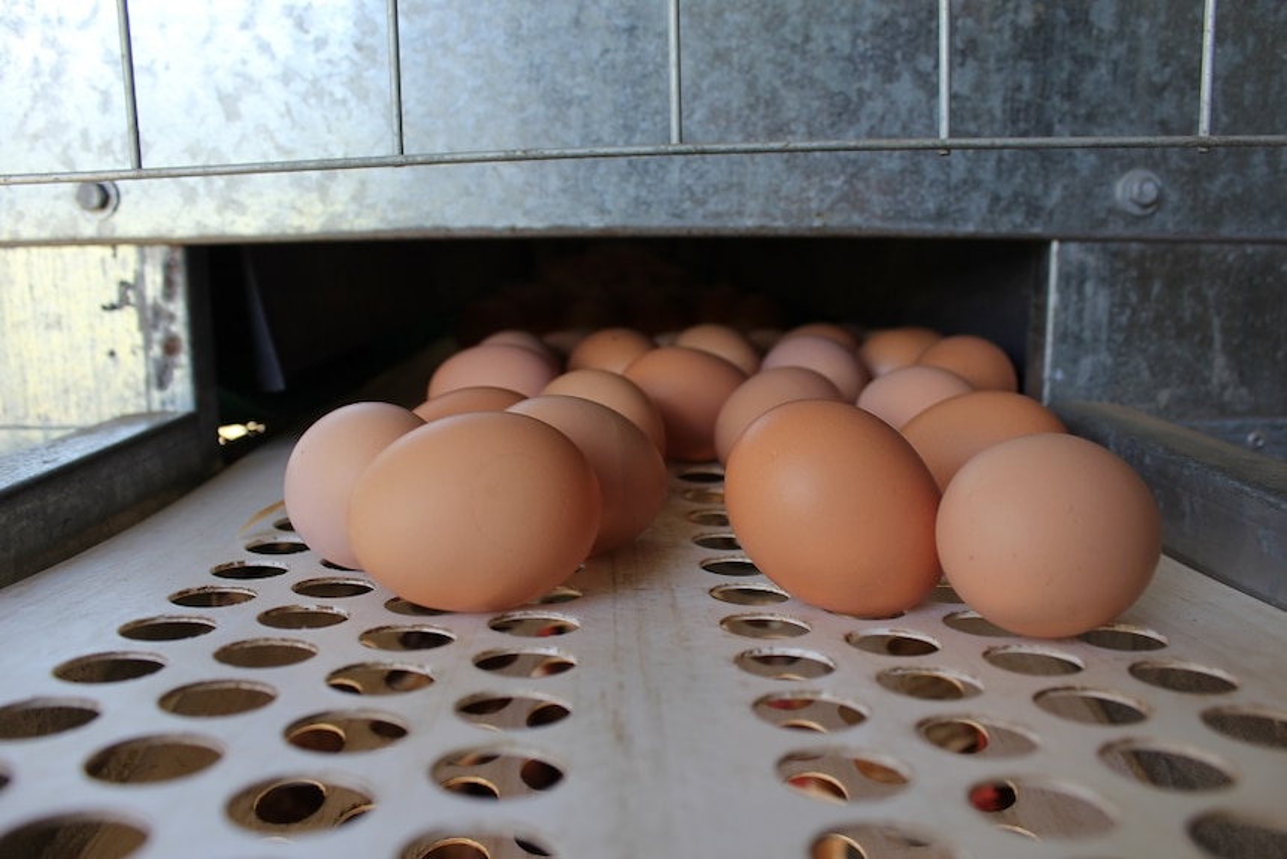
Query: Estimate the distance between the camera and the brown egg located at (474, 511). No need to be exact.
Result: About 37 centimetres from the camera.
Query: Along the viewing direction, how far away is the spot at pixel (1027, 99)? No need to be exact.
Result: 51 centimetres, roughly.
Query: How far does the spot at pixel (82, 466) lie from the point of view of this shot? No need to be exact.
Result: 45 centimetres, roughly.
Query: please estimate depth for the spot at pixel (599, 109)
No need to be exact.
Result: About 51 centimetres from the camera.
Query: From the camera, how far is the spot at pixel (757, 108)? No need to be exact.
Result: Roughly 51 centimetres.
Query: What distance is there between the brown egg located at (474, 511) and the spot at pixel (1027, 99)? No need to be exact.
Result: About 24 centimetres apart.
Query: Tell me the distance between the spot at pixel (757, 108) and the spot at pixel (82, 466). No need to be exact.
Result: It's about 22 centimetres.
